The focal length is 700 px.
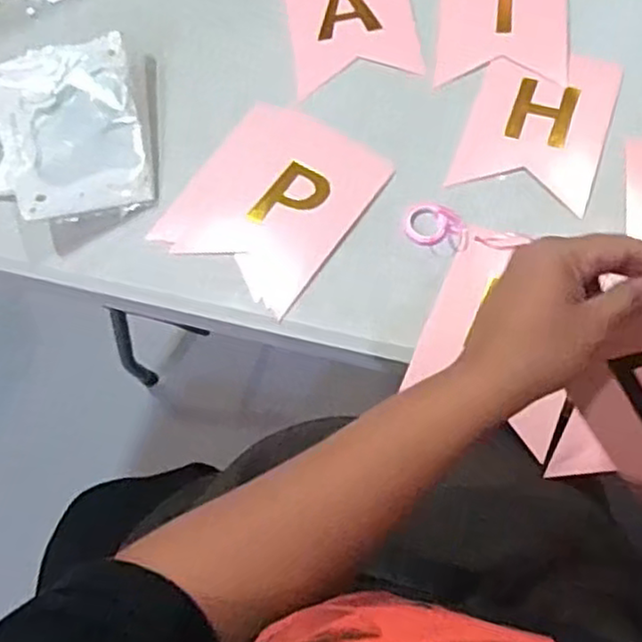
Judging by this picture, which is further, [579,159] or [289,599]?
[579,159]

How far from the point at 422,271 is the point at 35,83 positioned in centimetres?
38.3

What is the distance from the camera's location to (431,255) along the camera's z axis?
575 millimetres

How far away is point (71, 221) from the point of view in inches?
24.80

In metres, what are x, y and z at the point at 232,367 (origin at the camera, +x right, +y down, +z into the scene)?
(-0.153, 0.086, 1.348)

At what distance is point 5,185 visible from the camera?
664 millimetres

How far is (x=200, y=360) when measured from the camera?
1350mm

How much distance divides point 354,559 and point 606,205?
0.380 m

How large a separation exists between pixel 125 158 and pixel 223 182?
9.0cm

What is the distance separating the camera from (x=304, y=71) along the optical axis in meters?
0.666

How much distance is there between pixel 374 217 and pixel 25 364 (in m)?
1.166

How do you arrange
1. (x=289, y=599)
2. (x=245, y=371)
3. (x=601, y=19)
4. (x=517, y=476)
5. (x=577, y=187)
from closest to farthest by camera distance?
1. (x=289, y=599)
2. (x=517, y=476)
3. (x=577, y=187)
4. (x=601, y=19)
5. (x=245, y=371)

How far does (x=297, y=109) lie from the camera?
0.654 metres

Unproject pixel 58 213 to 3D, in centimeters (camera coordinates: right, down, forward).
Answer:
(-21.2, -9.0, 62.8)

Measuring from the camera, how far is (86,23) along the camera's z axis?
73.9 cm

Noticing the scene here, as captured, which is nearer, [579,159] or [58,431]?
[579,159]

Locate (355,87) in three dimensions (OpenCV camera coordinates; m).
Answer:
(0.036, -0.217, 0.652)

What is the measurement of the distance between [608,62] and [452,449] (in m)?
0.452

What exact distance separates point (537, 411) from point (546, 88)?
300 mm

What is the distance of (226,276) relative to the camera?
597 mm

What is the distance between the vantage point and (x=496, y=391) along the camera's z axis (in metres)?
0.333

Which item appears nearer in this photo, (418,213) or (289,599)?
(289,599)

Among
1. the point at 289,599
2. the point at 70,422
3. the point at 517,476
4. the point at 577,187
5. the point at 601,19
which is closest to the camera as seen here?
the point at 289,599
